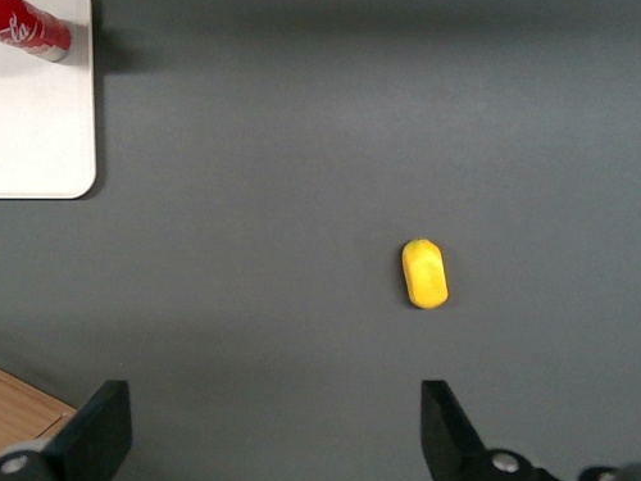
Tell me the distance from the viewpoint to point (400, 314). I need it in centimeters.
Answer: 61.3 cm from the camera.
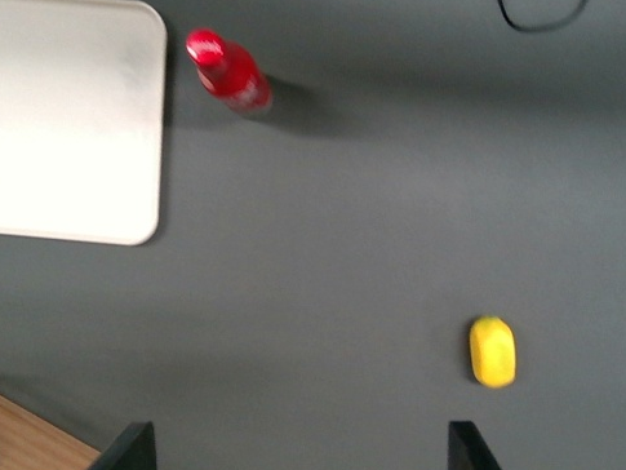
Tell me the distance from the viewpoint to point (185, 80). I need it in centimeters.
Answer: 56.9 cm from the camera.
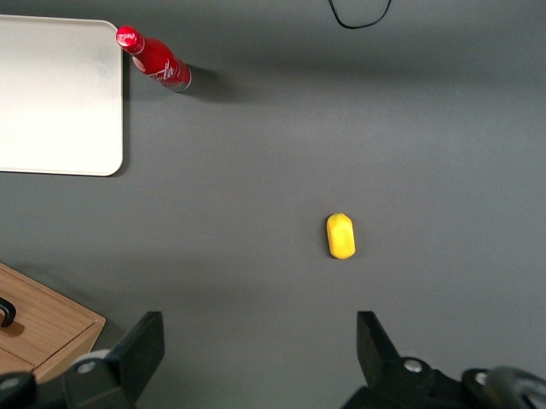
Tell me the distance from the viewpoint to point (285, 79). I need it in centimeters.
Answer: 57.6 cm from the camera.
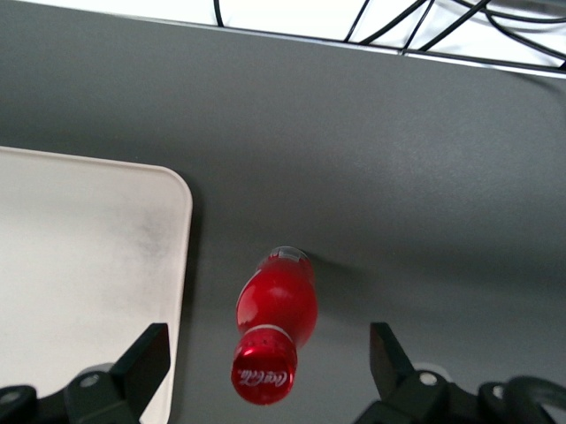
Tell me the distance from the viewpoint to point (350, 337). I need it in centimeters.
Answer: 32.4 cm from the camera.
